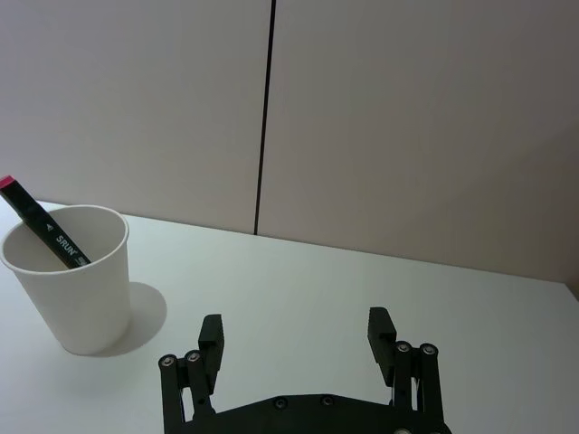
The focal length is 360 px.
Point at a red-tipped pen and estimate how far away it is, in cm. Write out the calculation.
Location: (45, 227)
Edge pixels: (33, 231), (50, 216)
Apparent span = √((50 − 33)² + (231 − 216)²) = 23 px
Real span ≈ 1.7 cm
Depth = focal length × real span / apparent span = 360 × 1.7 / 23 = 26.6 cm
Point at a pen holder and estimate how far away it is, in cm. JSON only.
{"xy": [73, 281], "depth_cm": 25.7}
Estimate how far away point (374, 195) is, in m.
0.432
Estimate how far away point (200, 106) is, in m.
0.393
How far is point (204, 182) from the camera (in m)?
0.451
